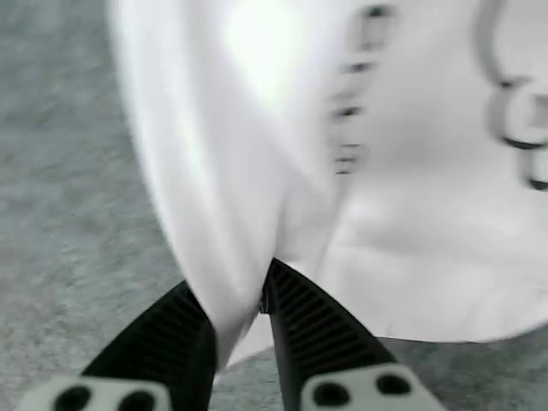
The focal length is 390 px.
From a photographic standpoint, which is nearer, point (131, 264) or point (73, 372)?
point (131, 264)

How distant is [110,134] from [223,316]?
6.9cm

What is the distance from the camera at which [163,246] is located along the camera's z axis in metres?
0.15

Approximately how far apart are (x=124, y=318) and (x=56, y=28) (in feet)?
0.39

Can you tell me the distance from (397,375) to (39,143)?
0.12 m

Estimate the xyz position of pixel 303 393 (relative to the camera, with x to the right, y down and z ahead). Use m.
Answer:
(0.007, 0.035, 0.072)

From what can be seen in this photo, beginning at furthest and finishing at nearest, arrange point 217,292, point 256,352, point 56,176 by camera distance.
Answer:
1. point 256,352
2. point 56,176
3. point 217,292

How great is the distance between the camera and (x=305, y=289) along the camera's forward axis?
108 millimetres

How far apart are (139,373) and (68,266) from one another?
93 millimetres

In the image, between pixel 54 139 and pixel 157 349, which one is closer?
pixel 157 349

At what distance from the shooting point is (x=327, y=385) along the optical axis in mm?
74

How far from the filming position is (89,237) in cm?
14.9

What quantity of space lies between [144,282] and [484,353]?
16.4 cm

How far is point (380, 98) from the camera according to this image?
0.399 ft

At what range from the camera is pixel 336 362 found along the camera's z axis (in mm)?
83

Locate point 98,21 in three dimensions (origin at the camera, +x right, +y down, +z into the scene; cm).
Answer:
(-4.7, -5.1, 11.0)

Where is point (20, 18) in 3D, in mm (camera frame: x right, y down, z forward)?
(-68, -51, 109)

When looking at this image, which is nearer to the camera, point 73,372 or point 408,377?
point 408,377

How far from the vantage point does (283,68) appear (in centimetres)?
11.6

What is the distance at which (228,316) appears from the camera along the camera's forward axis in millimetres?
110

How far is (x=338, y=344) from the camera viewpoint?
89 mm

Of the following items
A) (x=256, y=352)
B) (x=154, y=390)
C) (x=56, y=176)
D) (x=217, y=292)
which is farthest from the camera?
(x=256, y=352)

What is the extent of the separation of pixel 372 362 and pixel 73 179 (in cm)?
11.2
